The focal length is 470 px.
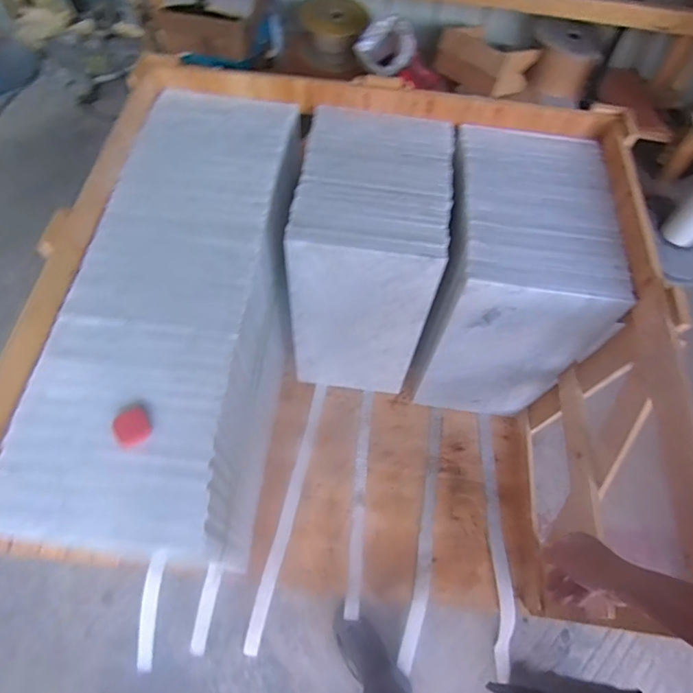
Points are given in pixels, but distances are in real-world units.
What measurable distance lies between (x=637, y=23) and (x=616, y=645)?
1.99 meters

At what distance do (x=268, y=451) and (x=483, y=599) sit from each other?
0.68 metres

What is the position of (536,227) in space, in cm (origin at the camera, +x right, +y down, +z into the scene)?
(38.4, -24.1, 94.4)

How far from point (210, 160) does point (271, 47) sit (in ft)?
4.97

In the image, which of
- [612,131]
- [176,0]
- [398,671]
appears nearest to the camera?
[612,131]

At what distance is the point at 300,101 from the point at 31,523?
973mm

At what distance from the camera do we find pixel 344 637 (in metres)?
1.20

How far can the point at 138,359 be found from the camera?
2.493 ft

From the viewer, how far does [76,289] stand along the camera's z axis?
81.0cm

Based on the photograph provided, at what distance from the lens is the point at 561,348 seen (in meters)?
1.07

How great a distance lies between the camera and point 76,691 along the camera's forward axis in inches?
46.63

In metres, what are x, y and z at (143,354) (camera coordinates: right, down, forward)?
(-0.332, 0.013, 0.765)

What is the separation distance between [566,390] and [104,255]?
102.7 centimetres

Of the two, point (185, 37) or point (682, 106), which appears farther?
point (682, 106)

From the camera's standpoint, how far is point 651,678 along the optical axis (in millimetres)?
1172

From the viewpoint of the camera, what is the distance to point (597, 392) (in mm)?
994

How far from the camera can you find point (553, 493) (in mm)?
1446

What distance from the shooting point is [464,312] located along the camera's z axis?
3.166 ft

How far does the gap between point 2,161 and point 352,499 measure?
2.15 meters

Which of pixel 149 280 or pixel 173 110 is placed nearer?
pixel 149 280

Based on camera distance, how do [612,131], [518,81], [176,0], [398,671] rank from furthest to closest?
[518,81] → [176,0] → [398,671] → [612,131]

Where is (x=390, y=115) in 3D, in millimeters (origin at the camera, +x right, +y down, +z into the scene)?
(100, -522, 1056)
